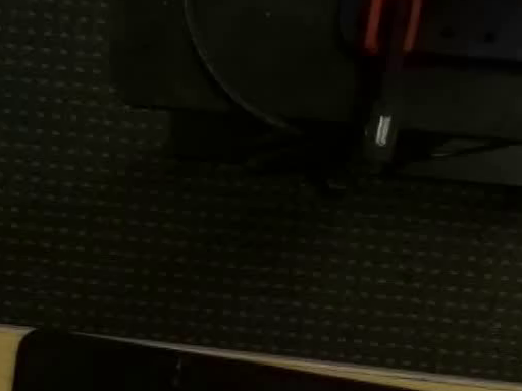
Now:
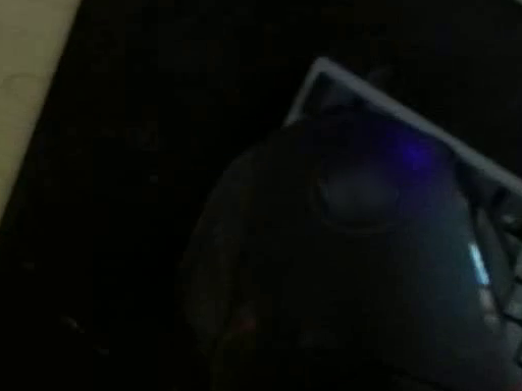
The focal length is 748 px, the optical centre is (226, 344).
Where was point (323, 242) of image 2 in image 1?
out of view
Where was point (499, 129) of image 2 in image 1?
out of view
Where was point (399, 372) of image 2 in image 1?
out of view
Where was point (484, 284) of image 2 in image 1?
out of view
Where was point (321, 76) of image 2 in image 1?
out of view
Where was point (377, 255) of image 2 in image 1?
out of view
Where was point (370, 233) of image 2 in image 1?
out of view
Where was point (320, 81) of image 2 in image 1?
out of view
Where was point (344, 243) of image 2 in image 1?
out of view
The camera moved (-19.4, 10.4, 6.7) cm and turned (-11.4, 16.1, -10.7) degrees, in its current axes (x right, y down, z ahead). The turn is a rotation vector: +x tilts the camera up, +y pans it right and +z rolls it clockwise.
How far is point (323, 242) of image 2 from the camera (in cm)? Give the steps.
Match in image 1: out of view, so can't triangulate
Depth by eye ≈ 13.0 cm
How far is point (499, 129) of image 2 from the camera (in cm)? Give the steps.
Match in image 1: out of view, so can't triangulate
Depth by eye ≈ 38.5 cm
